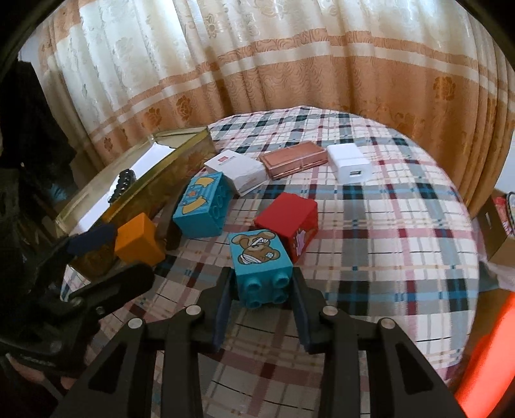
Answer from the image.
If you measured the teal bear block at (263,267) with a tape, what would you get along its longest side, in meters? 0.045 meters
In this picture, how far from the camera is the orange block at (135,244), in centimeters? 15.1 centimeters
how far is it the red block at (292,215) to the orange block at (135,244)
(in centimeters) 13.7 centimeters
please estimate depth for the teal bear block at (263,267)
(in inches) 4.0 inches
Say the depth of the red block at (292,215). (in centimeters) 13.3 centimeters
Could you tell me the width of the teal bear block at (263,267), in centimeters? 3.0 centimeters
